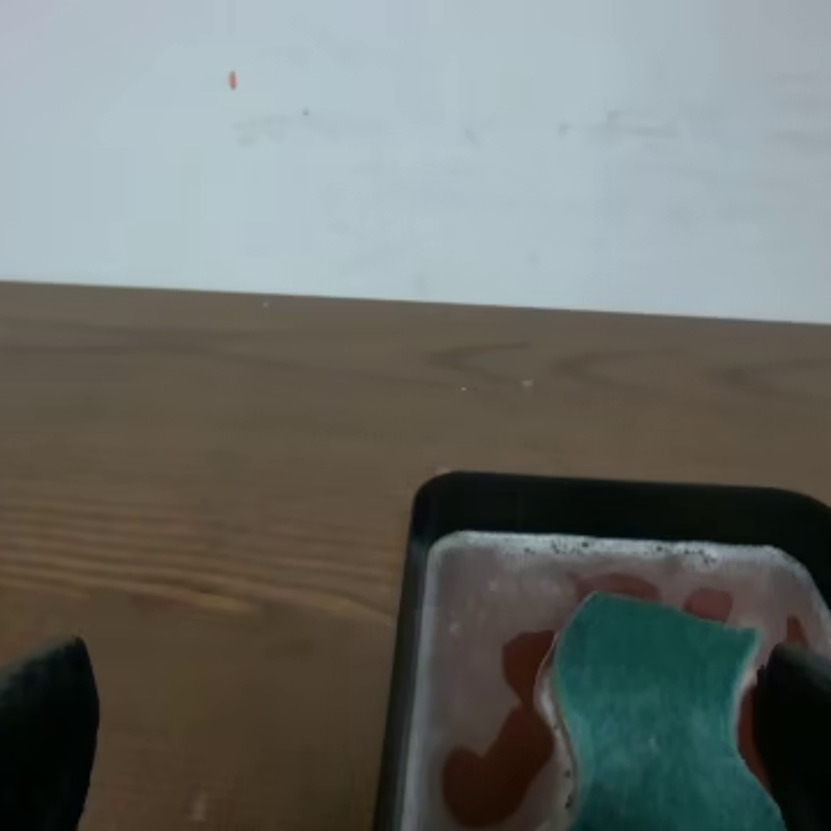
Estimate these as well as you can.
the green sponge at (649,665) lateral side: Right.
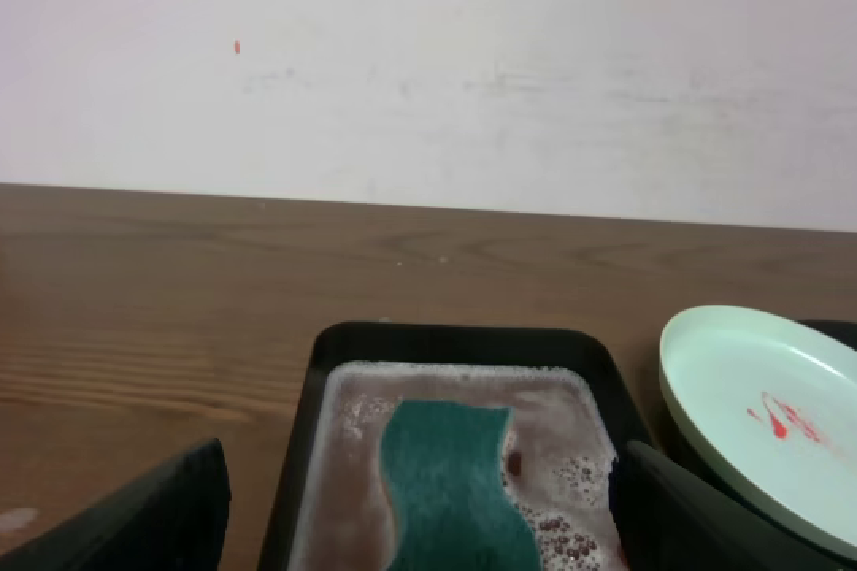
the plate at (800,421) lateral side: Right.
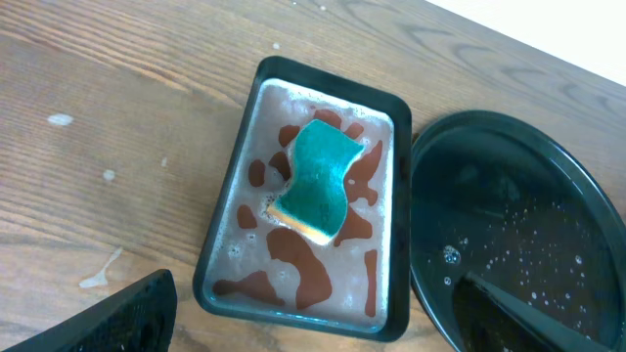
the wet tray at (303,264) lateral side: Left.
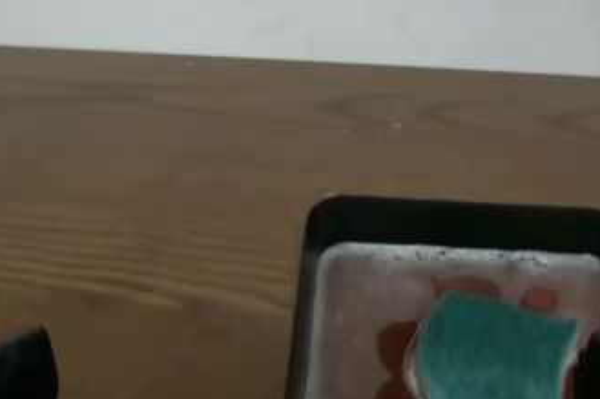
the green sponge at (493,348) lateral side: Right.
